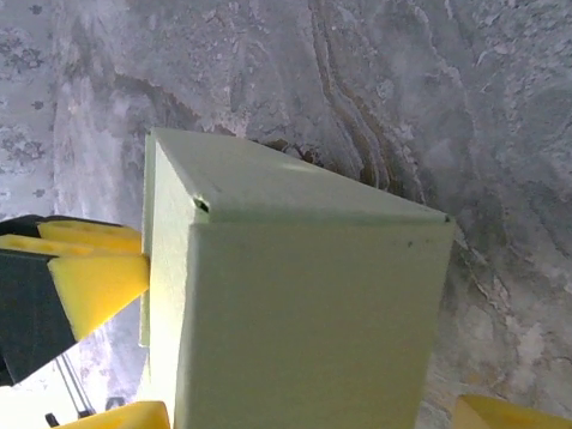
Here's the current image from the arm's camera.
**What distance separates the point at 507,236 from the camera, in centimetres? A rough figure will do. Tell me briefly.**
In camera coordinates, the point at 507,236 has a depth of 11 centimetres.

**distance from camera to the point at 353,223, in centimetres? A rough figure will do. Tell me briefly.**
The point at 353,223 is at a depth of 7 centimetres.

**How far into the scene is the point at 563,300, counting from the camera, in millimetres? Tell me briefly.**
The camera is separated from the point at 563,300 by 97 millimetres.

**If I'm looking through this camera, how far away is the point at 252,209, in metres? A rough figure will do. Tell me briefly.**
Seen from the camera, the point at 252,209 lies at a depth of 0.07 metres.

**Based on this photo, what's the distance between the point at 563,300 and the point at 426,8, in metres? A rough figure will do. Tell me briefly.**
The point at 426,8 lies at a distance from the point at 563,300 of about 0.08 metres.

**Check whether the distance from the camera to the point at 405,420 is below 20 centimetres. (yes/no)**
yes

